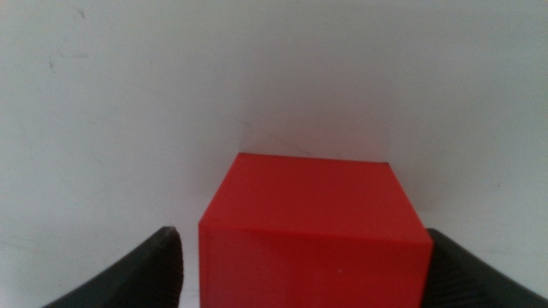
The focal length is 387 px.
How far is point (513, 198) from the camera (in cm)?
13.1
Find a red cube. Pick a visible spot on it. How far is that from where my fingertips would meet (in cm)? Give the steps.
Where the fingertips would meet: at (295, 257), depth ≈ 11.9 cm
Red cube: at (313, 231), depth ≈ 9.0 cm
Forward = object depth - fingertip depth = 9.0 - 11.9 = -2.9 cm
Right of the fingertips ≈ 0.2 cm
Down from the fingertips ≈ -1.4 cm
Distance = √(forward² + right² + down²) = √((-2.9)² + 0.2² + (-1.4)²) = 3.2 cm
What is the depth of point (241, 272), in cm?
9.3
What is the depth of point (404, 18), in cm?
11.7
